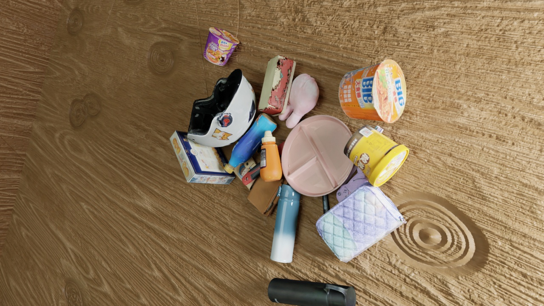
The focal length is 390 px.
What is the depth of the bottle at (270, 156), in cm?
114.7
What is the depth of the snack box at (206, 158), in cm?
128.7
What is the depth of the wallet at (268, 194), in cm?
120.0
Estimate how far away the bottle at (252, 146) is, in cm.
122.3
